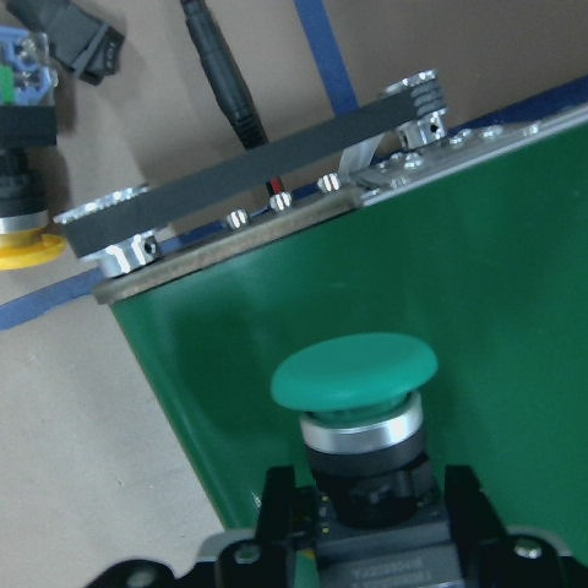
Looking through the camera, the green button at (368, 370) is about 129 mm away.
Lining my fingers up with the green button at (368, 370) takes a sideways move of 2 mm left.
